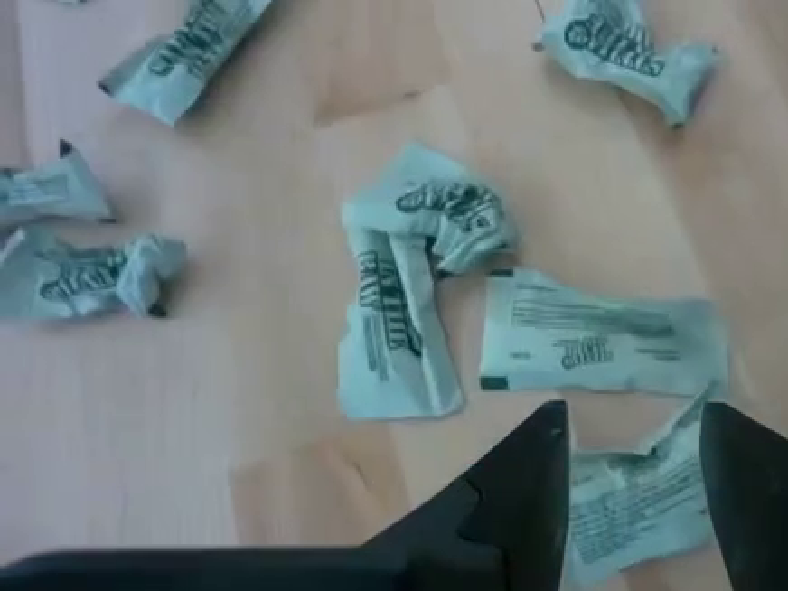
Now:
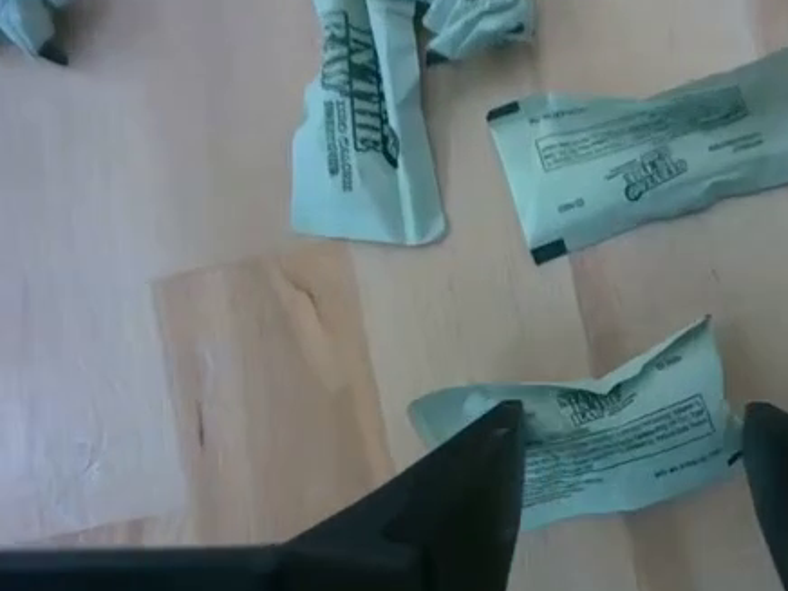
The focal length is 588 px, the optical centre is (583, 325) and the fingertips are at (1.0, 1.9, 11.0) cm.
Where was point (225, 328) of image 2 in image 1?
[289, 503]
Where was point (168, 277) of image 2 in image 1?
[242, 466]
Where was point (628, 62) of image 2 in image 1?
[588, 269]
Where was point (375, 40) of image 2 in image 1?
[397, 267]
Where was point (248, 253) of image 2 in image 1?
[307, 440]
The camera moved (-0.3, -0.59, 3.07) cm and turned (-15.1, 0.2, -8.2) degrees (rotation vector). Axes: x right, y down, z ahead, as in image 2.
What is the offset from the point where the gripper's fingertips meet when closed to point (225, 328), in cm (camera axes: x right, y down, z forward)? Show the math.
In image 1: (289, 503)
Lens distortion: small
Without the rotation = (289, 503) rotated by (15.1, -0.2, 8.2) degrees = (286, 302)
Parallax in x = 286 - 225 = 61 px
Pixels from centre = 286 - 583 = -297 px
Depth = (focal length * move right - pixels from centre * move ahead) / parallax = (588 * (-0.3) - (-297) * 3.07) / 61 = (-176.4 - (-911.79)) / 61 = 735.39 / 61 = 12.1 cm
Right of the camera = (x - centre x) * depth / focal length = (225 - 583) * 12.1 / 588 = -7.4 cm
Down from the camera = (y - centre y) * depth / focal length = (328 - 325) * 12.1 / 588 = 0.1 cm
Offset = (right, down, depth) - fingertips = (-7.4, 0.1, 12.1) - (1.0, 1.9, 11.0) = (-8.4, -1.8, 1.1) cm
Would the fingertips close on that exact spot? no
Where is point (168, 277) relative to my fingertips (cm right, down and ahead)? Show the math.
In image 1: (242, 466)
Lens distortion: small
Without the rotation = (242, 466) rotated by (15.1, -0.2, 8.2) degrees = (240, 260)
Parallax in x = 240 - 168 = 72 px
Pixels from centre = 240 - 583 = -343 px
Depth = (focal length * move right - pixels from centre * move ahead) / parallax = (588 * (-0.3) - (-343) * 3.07) / 72 = (-176.4 - (-1053.01)) / 72 = 876.61 / 72 = 12.2 cm
Right of the camera: about -8.8 cm
Down from the camera: about -1.0 cm
Offset = (right, down, depth) - fingertips = (-8.8, -1.0, 12.2) - (1.0, 1.9, 11.0) = (-9.8, -2.9, 1.2) cm
Would the fingertips close on that exact spot? no
